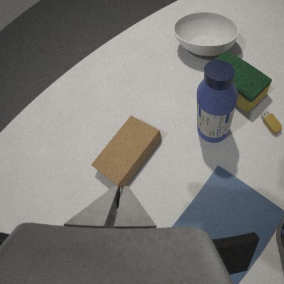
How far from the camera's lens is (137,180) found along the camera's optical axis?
0.267m

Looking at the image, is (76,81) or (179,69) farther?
(76,81)

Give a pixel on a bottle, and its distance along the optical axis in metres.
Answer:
[216,101], 0.191 metres

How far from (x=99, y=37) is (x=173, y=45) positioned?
59.47 inches

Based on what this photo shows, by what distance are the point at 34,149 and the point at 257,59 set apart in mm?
445

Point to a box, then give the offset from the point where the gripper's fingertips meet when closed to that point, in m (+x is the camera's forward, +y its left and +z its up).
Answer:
(127, 151), offset (0.118, 0.004, 0.024)

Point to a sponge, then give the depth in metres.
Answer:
(247, 81), 0.254 metres

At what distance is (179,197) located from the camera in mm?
244

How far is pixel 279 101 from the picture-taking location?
0.867 feet

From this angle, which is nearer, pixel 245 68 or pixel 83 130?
pixel 245 68

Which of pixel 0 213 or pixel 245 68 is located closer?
pixel 245 68

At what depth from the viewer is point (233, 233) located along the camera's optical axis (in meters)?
0.203

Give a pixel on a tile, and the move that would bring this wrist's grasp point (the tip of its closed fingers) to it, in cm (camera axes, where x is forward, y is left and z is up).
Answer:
[231, 212], offset (6.8, -12.3, -4.8)

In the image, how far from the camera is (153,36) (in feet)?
1.307

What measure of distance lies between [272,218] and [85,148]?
0.931ft

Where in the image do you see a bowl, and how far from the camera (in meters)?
(206,33), 0.357 meters

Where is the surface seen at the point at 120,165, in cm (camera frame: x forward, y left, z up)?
(25.8, 2.8, -3.1)

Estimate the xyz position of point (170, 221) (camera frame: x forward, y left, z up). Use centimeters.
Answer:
(23.3, -3.5, -9.7)

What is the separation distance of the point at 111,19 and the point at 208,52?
182.5cm

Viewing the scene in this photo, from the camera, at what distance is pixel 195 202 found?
231mm

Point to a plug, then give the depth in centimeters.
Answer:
(271,122), 24.4 centimeters

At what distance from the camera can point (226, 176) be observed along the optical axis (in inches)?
9.26

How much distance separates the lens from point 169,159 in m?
0.269
